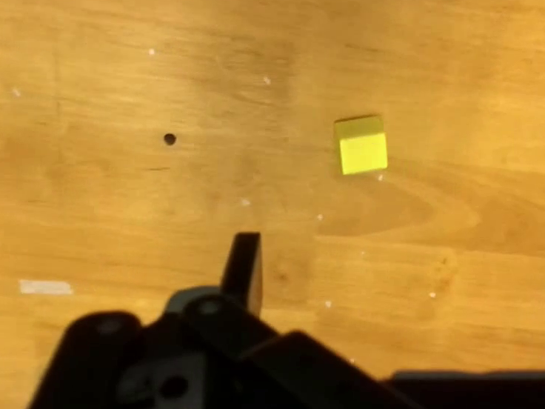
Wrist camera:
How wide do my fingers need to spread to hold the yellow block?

Approximately 1.4 inches

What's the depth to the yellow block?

Approximately 15.4 inches

